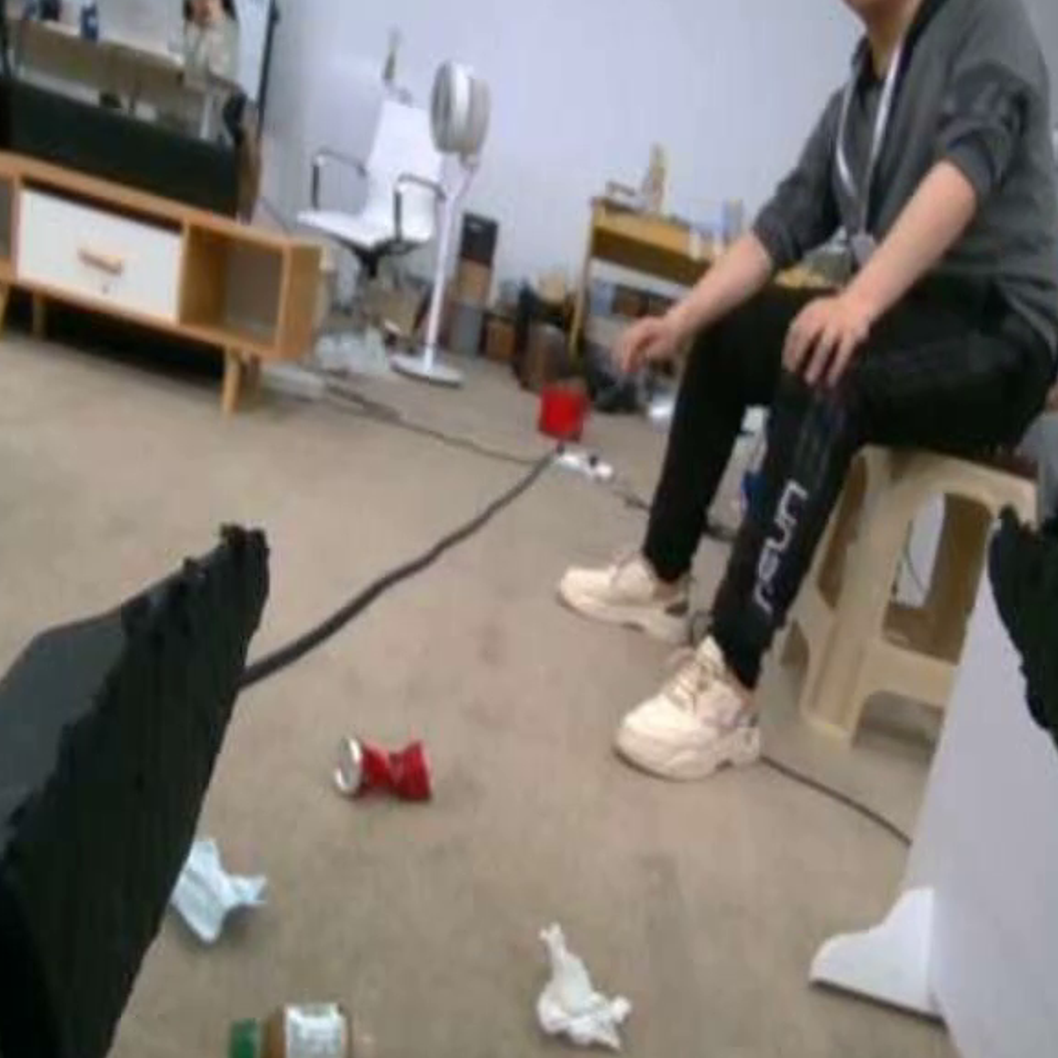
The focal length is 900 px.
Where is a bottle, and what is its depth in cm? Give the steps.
Position in the image: (290, 1057)
Opposite edges: (226, 1055), (352, 1055)
Size in pixels = 352 - 226 = 126 px
Real size: about 9.4 cm
Depth = focal length * real size / size in pixels = 900 * 9.4 / 126 = 67.1 cm
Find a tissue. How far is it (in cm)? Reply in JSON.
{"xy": [582, 1000], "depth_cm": 83.8}
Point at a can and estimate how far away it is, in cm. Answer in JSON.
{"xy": [384, 771], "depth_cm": 107.2}
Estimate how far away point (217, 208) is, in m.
2.661
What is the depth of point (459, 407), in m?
3.459
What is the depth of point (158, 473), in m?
1.901
